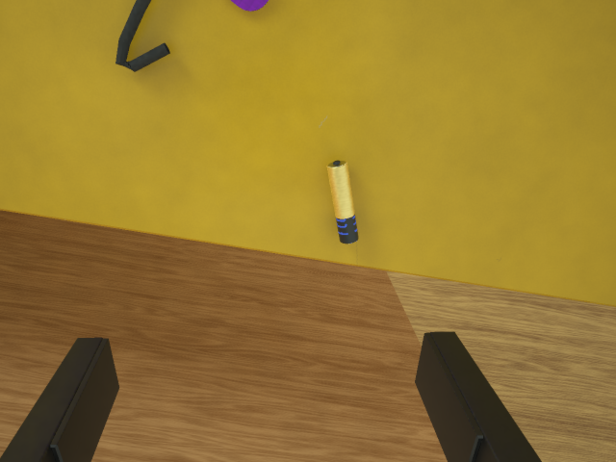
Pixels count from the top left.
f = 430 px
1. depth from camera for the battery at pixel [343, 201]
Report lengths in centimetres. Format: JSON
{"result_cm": 22.4}
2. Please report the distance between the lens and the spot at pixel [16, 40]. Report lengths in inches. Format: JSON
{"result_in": 7.5}
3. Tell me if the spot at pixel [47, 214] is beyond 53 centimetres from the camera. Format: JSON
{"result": false}
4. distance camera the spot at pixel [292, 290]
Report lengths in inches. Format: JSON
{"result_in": 29.8}
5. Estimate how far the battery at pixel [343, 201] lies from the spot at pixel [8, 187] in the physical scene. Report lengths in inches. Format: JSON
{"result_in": 7.1}
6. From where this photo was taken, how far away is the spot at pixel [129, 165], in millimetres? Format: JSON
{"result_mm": 219}
